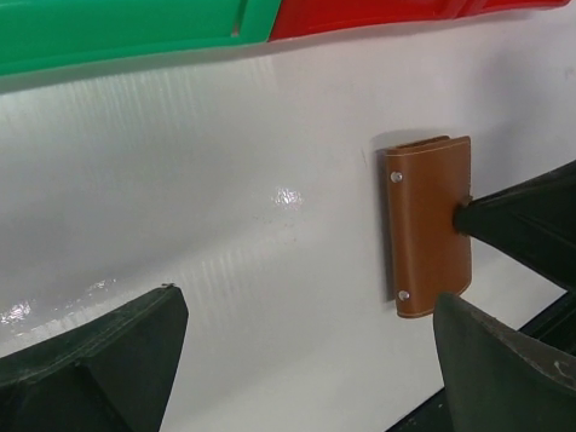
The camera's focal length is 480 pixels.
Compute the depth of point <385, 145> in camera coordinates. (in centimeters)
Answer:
Close to 28.3 centimeters.
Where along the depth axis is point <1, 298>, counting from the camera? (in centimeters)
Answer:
About 19.0 centimeters.
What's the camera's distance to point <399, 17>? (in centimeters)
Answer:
23.4 centimeters.
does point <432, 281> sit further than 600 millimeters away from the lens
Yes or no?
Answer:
No
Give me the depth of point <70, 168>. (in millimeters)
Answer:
Roughly 197 millimeters.
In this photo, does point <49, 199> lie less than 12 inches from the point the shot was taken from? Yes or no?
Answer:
Yes
